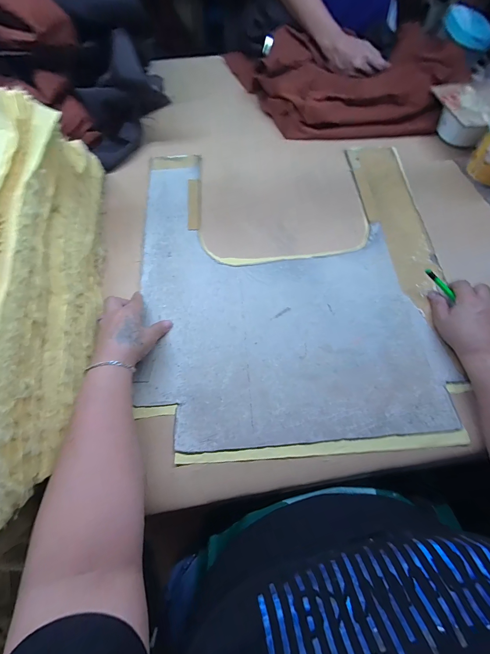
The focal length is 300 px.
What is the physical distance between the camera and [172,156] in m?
0.555

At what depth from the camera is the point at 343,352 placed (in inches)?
15.79

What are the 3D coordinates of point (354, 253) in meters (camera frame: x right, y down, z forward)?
(0.171, -0.114, 0.464)

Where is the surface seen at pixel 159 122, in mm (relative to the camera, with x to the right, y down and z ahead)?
(-172, -410, 594)

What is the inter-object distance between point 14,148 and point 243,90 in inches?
20.37

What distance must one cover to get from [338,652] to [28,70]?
773 millimetres

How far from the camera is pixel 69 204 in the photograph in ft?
1.343

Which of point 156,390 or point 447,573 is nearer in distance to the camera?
point 447,573

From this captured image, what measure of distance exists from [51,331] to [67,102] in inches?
17.37

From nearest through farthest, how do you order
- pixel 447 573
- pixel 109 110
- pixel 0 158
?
pixel 447 573 < pixel 0 158 < pixel 109 110

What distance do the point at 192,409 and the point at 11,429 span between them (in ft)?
0.584

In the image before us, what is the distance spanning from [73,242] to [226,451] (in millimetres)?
331

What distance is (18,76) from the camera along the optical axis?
0.475 metres

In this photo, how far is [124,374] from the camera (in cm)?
31.8

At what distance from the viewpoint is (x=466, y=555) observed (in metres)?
0.192

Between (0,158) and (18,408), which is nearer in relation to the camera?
(18,408)

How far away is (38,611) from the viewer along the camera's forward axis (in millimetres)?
192

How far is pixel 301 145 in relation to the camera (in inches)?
22.56

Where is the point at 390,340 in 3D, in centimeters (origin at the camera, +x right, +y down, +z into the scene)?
(20.0, 1.9, 40.7)

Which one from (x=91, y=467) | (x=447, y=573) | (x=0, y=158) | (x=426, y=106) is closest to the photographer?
(x=447, y=573)

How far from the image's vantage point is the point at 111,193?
1.695 ft

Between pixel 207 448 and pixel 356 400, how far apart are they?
0.193 m

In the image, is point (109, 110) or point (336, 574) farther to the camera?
point (109, 110)
